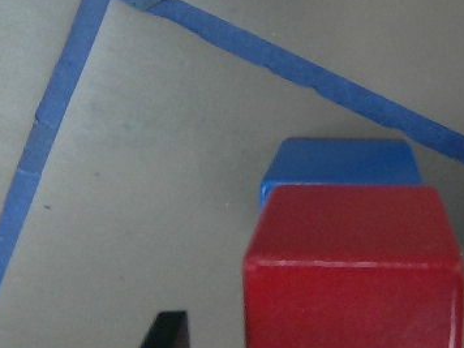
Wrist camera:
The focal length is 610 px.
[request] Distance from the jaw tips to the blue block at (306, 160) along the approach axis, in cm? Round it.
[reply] I'd say 4 cm.
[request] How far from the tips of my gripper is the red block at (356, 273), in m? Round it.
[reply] Estimated at 0.04 m.
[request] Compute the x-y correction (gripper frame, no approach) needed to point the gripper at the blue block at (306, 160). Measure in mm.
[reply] It's 11 mm to the left and 36 mm up.
